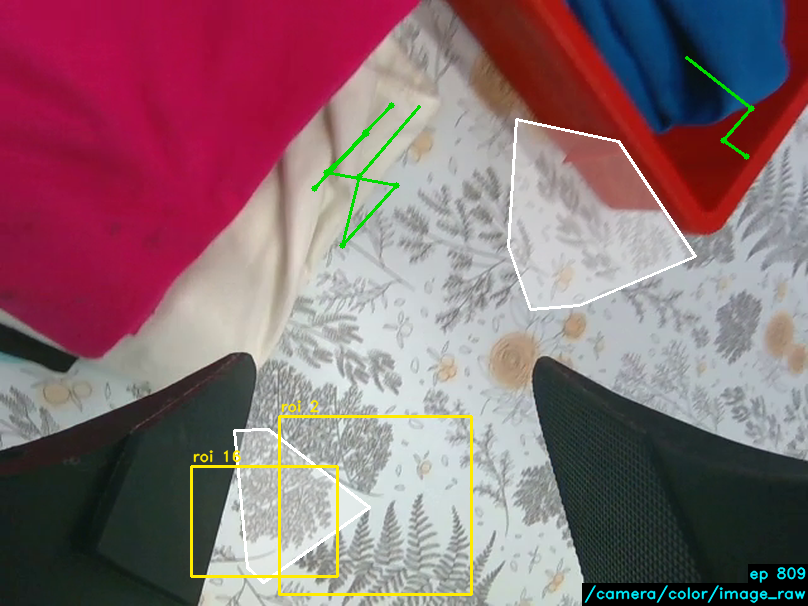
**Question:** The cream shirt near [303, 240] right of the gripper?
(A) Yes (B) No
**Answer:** (B)

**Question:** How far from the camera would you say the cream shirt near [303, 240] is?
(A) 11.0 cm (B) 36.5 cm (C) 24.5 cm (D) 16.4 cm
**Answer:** (C)

